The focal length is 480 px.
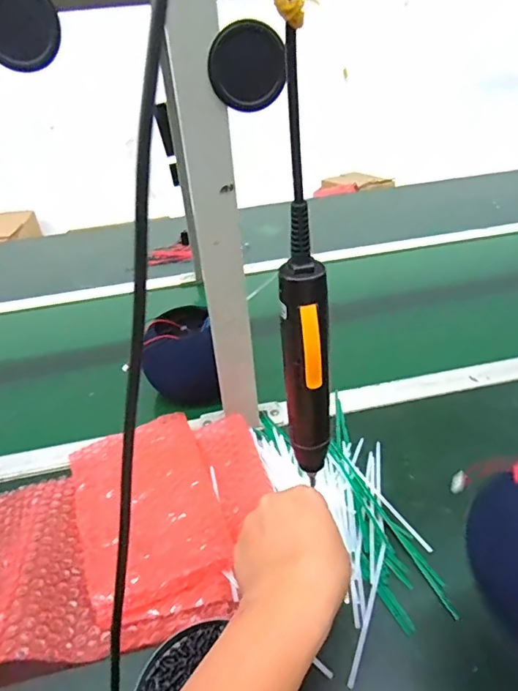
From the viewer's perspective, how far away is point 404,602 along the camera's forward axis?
0.40 meters

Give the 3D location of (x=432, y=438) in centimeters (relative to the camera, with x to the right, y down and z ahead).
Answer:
(19.7, 10.5, 54.6)

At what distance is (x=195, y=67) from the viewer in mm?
376

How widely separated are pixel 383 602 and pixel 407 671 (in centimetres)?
5.2

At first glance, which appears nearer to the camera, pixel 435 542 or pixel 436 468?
pixel 435 542

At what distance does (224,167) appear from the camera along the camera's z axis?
41.8cm

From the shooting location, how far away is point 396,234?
1.77 m

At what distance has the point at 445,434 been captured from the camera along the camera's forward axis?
1.808ft

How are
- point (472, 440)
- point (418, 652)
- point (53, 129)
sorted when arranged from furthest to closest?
point (53, 129) > point (472, 440) > point (418, 652)

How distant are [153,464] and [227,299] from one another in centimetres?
18.9

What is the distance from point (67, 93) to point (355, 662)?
261.8 centimetres

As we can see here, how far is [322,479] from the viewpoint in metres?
0.50

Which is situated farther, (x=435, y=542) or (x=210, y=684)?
(x=435, y=542)

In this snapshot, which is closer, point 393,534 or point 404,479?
point 393,534

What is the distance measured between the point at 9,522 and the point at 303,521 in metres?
0.32

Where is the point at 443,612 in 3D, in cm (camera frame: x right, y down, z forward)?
(14.8, 21.4, 38.7)

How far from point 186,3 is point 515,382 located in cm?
55.7

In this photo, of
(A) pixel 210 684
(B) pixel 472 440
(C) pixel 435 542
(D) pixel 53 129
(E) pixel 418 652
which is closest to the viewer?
(A) pixel 210 684

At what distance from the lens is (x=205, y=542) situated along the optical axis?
0.42 metres

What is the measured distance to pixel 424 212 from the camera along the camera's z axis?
169.5cm

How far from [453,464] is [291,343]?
0.29 m

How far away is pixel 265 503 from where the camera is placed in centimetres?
36.4

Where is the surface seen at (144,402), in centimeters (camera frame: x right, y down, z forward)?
(-16.6, 8.2, 69.7)
